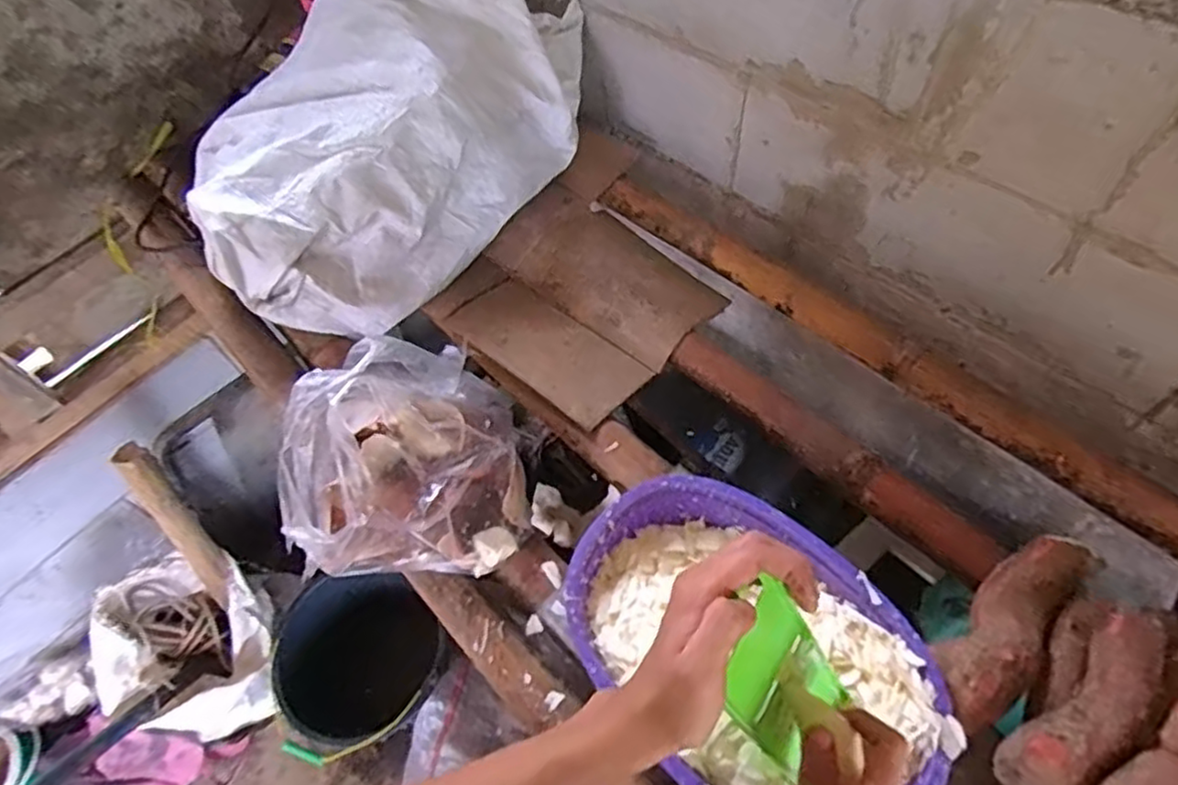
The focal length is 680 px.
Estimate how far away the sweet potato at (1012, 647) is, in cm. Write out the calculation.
Endpoints: (1085, 547), (953, 710)
True size ≈ 17.5 cm
Size in pixels = √((1085 − 953)² + (710 − 547)²) = 210 px
Depth = focal length × true size ÷ size in pixels = 680 × 17.5 ÷ 210 = 56.7 cm
